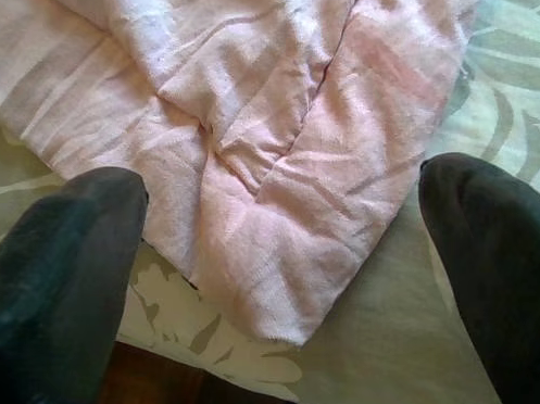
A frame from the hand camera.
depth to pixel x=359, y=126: 0.14 metres
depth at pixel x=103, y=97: 0.17 metres
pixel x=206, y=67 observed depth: 0.16 metres
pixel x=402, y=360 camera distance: 0.16 metres
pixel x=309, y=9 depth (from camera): 0.16 metres
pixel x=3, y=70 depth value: 0.18 metres
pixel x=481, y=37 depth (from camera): 0.16 metres
